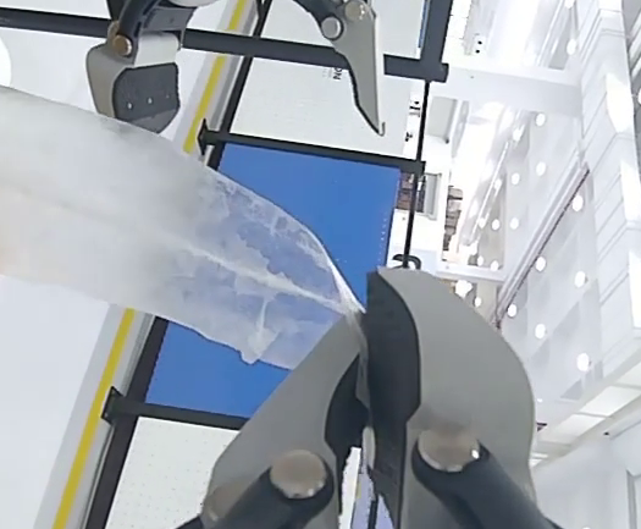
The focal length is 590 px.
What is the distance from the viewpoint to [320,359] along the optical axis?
110 millimetres

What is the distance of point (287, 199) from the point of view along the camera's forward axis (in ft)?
8.650

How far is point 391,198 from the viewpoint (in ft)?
8.733

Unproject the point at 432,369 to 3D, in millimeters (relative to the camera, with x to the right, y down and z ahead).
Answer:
(18, 19, 97)

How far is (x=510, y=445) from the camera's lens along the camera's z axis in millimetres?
88

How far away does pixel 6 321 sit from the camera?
1.579 m

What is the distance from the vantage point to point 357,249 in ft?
8.365

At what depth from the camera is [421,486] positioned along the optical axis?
7.9 cm

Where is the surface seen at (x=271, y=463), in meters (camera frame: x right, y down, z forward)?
(-0.008, 0.030, 0.088)

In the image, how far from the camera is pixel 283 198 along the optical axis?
2.639 meters

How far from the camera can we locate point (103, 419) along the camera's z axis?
7.029 feet
